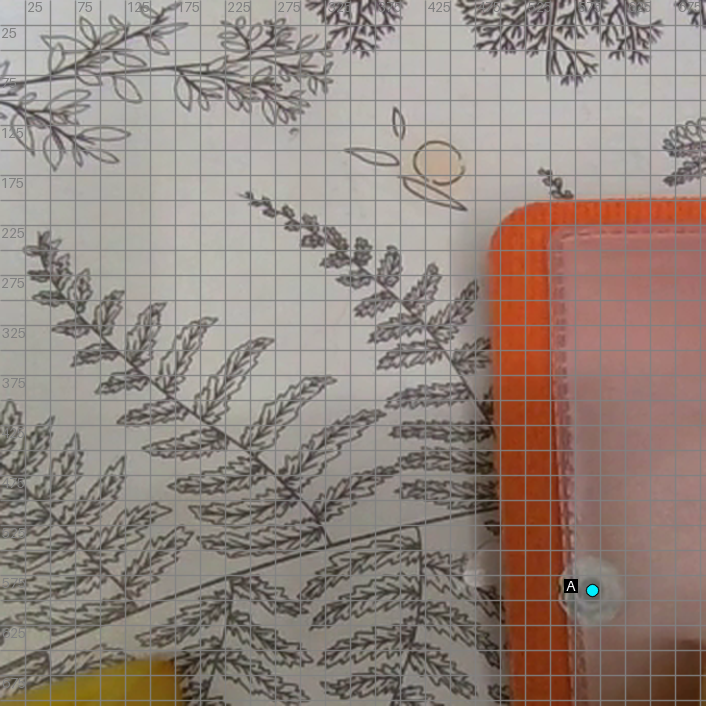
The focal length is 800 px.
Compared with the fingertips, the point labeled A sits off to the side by 1.9 cm right.
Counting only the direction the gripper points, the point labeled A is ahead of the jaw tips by 0.9 cm.
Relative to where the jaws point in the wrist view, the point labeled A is 0.8 cm up.
